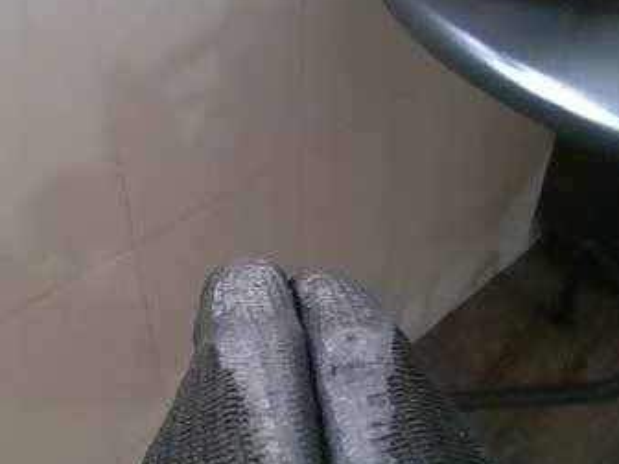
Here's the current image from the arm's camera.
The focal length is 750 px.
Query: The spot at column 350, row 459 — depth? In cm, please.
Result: Roughly 6.3 cm from the viewpoint.
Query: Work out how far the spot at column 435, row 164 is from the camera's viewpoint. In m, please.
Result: The camera is 0.892 m from the spot at column 435, row 164.
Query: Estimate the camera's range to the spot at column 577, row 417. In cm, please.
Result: 100.7 cm, roughly.
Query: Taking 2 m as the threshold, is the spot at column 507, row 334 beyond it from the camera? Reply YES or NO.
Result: NO
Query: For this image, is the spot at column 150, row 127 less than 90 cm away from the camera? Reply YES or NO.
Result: YES
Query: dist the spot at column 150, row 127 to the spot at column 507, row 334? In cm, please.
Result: That's roughly 76.0 cm.
